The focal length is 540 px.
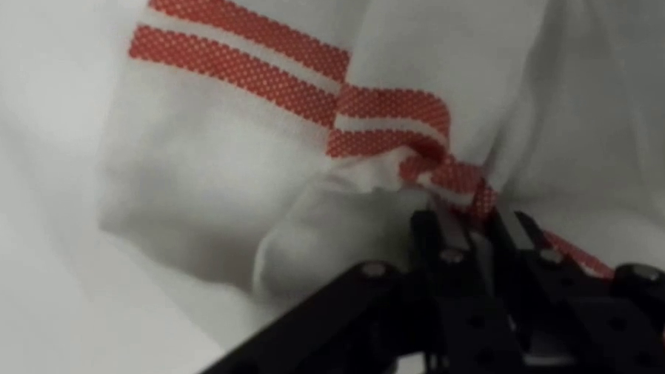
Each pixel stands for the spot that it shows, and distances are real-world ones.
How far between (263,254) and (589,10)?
11.5cm

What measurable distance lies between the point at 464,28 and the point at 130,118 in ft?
0.311

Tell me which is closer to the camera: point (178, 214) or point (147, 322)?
point (178, 214)

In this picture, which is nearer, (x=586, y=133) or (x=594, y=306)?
(x=594, y=306)

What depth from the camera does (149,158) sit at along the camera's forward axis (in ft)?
0.520

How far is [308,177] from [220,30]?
4.7 centimetres

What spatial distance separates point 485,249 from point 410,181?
2.9cm

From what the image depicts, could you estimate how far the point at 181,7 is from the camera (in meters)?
0.142

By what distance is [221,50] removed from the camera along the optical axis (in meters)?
0.147

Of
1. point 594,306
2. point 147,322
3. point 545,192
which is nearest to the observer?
point 594,306

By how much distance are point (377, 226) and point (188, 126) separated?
0.061 m

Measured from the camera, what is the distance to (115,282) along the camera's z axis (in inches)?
7.28

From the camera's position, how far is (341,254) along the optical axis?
16.0cm

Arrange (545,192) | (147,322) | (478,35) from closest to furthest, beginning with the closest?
(478,35)
(545,192)
(147,322)

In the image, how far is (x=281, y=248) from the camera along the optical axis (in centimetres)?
16.1

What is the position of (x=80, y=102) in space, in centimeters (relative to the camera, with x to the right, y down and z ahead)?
(-7.1, -2.4, 15.7)

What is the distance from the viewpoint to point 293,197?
0.162 m

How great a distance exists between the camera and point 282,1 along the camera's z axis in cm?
14.2

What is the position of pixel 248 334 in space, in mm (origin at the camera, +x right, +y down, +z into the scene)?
(-26, 47, 175)

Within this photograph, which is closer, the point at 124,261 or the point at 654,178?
the point at 654,178

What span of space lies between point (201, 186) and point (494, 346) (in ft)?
0.329

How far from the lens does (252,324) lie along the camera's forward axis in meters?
0.172

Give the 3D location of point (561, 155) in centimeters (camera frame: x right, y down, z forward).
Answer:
(6.9, -0.9, 15.9)
